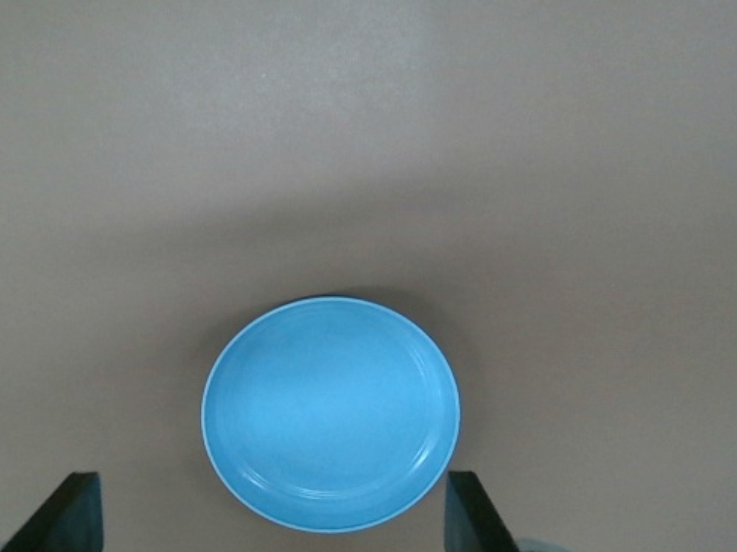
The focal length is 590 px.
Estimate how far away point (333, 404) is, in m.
0.470
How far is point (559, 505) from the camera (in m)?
0.496
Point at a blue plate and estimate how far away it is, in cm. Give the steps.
Position in the image: (332, 396)
Edge pixels: (202, 415), (459, 415)
Span in the image = 459 − 202 = 257 px
Real span ≈ 19.9 cm
Depth = focal length × real span / span in the image = 590 × 19.9 / 257 = 45.7 cm
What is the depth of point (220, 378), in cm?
45.4
